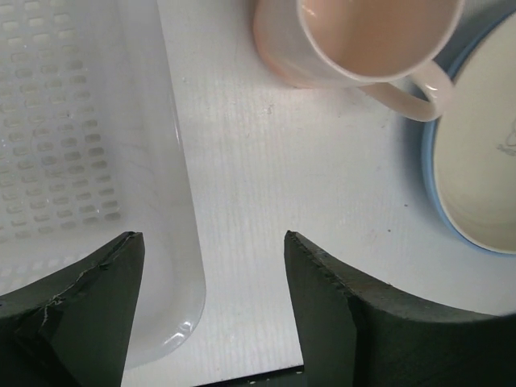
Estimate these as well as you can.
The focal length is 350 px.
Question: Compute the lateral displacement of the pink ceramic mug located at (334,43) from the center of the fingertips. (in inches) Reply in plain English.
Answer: 3.6 inches right to line up with the pink ceramic mug.

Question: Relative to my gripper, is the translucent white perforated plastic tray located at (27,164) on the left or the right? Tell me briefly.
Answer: Going by the photo, left.

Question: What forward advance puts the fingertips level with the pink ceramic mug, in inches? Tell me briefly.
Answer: Estimated 6.4 inches.

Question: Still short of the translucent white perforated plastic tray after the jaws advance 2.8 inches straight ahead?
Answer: Yes

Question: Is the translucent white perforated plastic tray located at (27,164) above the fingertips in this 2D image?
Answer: Yes.

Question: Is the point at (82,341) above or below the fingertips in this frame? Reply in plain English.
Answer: In the frame, the point at (82,341) is below the fingertips.

